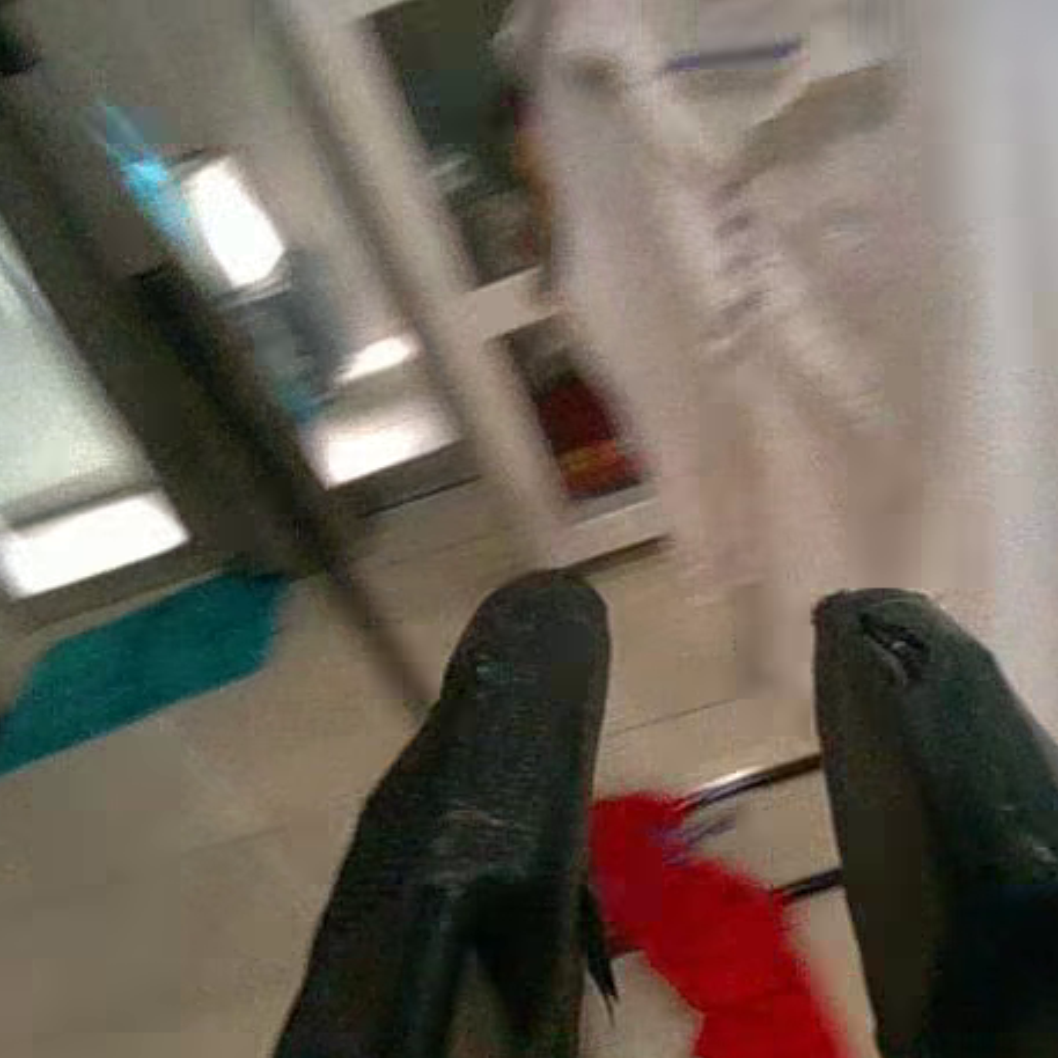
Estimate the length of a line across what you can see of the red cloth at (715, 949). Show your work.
True size ≈ 12.1 cm
Edge pixels: (670, 982), (781, 903)
Size in pixels = √((781 − 670)² + (982 − 903)²) = 136 px
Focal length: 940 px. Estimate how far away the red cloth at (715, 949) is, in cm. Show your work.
Depth = focal length × true size / size in pixels = 940 × 12.1 / 136 = 83.6 cm
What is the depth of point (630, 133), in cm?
57.0
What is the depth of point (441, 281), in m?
1.094
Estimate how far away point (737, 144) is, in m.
0.539
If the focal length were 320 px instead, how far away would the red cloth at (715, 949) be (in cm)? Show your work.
Depth = focal length × true size / size in pixels = 320 × 12.1 / 136 = 28.5 cm
